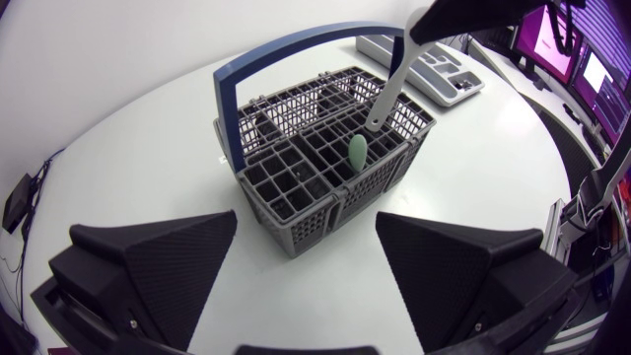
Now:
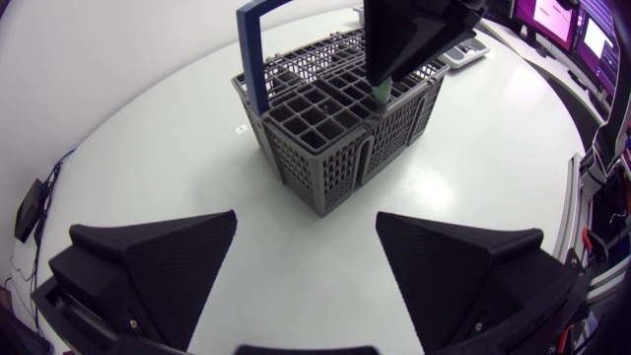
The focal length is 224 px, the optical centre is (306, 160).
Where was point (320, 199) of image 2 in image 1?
[290, 248]
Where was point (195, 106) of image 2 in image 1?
[183, 126]
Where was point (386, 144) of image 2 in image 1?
[360, 198]
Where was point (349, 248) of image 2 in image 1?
[315, 290]
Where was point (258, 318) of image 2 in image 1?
[230, 341]
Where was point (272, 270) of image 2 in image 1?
[244, 302]
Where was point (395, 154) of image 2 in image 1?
[370, 202]
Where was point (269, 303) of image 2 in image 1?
[240, 330]
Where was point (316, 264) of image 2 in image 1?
[284, 301]
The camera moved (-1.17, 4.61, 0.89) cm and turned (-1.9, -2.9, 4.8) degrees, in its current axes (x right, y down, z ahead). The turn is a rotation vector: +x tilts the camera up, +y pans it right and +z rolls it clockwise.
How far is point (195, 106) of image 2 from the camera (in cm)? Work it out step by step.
In image 1: (183, 126)
Lens distortion: too large to triangulate
Depth ≈ 40.1 cm
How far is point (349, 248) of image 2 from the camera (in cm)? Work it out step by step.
In image 1: (315, 290)
Lens distortion: too large to triangulate
Depth ≈ 22.3 cm
